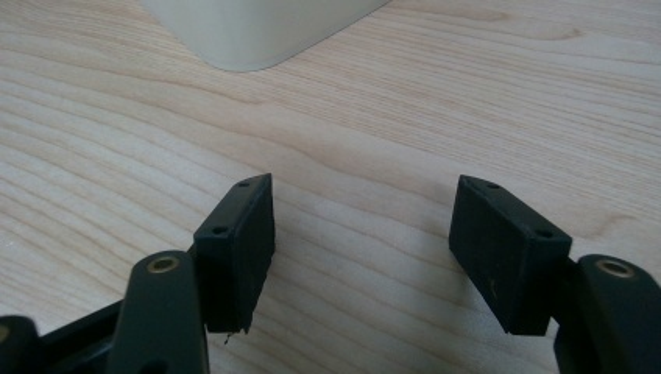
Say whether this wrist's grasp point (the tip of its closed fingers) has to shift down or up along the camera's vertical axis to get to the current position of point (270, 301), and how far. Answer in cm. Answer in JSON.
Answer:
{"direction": "down", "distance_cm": 2.7}

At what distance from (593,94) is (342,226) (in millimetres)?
121

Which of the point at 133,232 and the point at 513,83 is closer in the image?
the point at 133,232

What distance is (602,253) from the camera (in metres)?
0.107

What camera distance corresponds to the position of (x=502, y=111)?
13.5cm

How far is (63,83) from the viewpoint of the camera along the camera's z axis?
144 mm

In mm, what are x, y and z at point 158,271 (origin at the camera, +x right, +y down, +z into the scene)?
(-31, 15, 61)

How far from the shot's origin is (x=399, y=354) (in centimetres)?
9.2

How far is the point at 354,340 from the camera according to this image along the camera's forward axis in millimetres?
94

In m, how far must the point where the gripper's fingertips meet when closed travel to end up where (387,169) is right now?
0.020

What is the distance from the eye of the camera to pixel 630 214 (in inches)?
4.43

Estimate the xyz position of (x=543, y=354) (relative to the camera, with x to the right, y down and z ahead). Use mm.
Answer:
(58, 46, 92)

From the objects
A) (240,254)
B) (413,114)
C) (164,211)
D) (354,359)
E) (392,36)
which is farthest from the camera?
(392,36)

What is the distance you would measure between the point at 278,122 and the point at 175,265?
0.081 metres

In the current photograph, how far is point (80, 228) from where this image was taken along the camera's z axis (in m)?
0.111

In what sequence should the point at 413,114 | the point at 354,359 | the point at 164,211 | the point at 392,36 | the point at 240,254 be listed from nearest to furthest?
the point at 240,254
the point at 354,359
the point at 164,211
the point at 413,114
the point at 392,36

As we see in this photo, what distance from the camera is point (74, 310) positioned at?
0.322ft

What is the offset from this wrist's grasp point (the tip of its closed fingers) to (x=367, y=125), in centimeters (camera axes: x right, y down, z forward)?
(0.6, -3.0, 2.0)

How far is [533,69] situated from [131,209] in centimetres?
17.0

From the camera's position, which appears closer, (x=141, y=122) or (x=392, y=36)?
(x=141, y=122)

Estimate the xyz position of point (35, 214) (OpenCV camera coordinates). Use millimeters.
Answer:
(-100, 9, 114)

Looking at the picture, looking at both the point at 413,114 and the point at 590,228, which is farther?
the point at 413,114

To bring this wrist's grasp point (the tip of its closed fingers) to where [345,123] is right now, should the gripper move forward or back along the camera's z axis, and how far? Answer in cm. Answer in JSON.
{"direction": "forward", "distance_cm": 2.0}

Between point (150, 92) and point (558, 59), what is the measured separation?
178 mm

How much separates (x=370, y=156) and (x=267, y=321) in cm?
6.6

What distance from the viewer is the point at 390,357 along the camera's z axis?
0.300 feet
